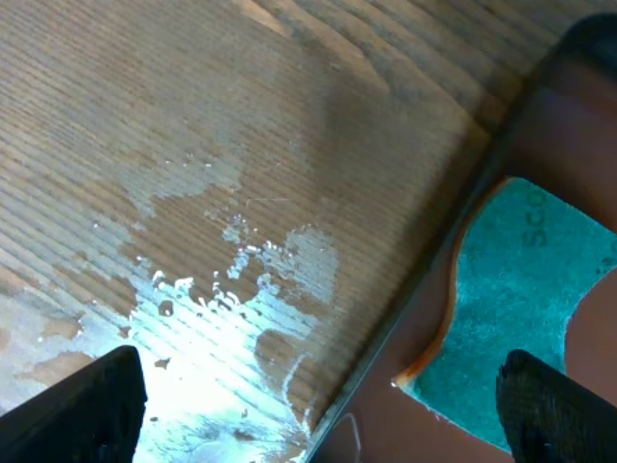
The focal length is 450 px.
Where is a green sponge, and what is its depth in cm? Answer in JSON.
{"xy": [538, 253], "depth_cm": 20.6}
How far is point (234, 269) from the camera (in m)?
0.238
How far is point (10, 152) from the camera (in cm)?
23.4
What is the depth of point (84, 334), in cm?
23.8
